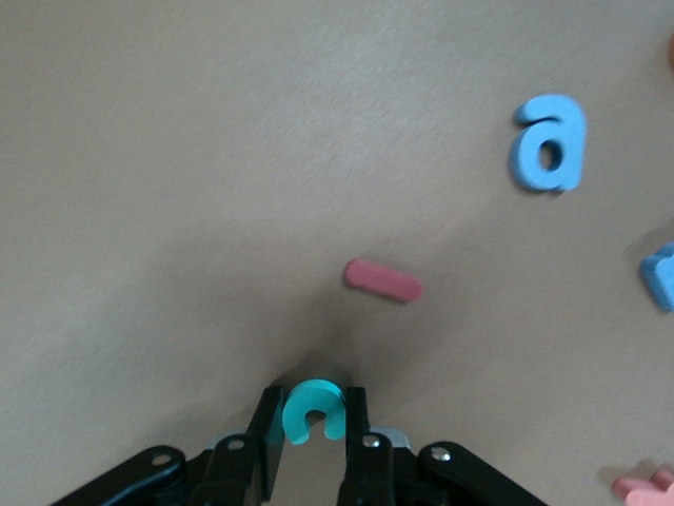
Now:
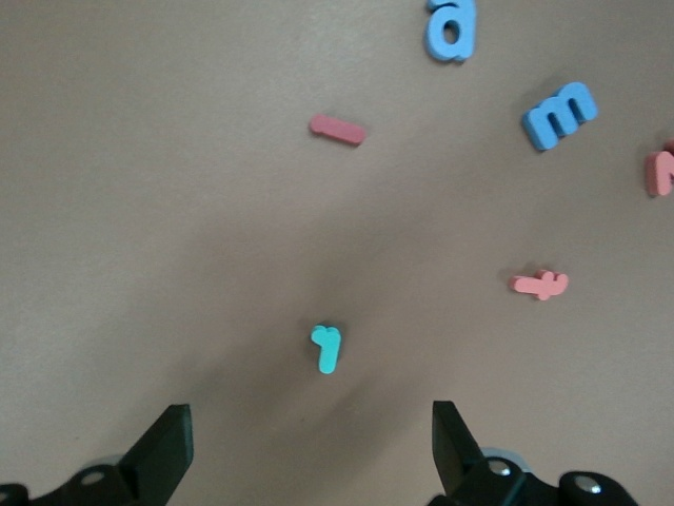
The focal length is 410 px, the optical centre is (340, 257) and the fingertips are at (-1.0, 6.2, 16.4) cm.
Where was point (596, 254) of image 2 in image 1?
out of view
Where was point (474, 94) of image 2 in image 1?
[576, 233]
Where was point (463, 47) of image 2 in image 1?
[567, 175]
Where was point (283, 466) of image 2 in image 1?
out of view
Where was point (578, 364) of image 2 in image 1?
out of view
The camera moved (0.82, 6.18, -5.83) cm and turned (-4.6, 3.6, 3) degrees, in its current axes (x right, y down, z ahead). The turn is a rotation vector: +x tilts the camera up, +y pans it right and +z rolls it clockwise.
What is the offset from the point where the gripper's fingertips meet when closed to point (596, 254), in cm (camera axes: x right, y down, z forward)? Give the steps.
In image 1: out of view, so can't triangulate
Estimated depth ≈ 24.9 cm
Right of the camera ≈ 15.8 cm
Down from the camera ≈ -0.2 cm
Offset = (right, down, depth) − fingertips = (15.8, -0.2, 24.9) − (-1.0, 6.2, 16.4) = (16.8, -6.4, 8.5) cm
Would the fingertips close on that exact spot? no
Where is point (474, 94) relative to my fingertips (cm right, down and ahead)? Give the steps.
In image 1: (576, 233)
Lens distortion: small
With the camera's turn undone = (576, 233) rotated by (4.6, -3.6, -3) degrees = (542, 190)
Disparity in y = 190 − 94 = 96 px
Pixels from centre = 190 − 257 = -67 px
Depth = (focal length × move down − pixels from centre × move ahead) / disparity = (410 × 6.18 − (-67) × (-5.83)) / 96 = (2533.8 − 390.61) / 96 = 2143.19 / 96 = 22.3 cm
Right of the camera ≈ 7.4 cm
Down from the camera ≈ -9.0 cm
Offset = (right, down, depth) − fingertips = (7.4, -9.0, 22.3) − (-1.0, 6.2, 16.4) = (8.4, -15.2, 5.9) cm
Would the fingertips close on that exact spot? no
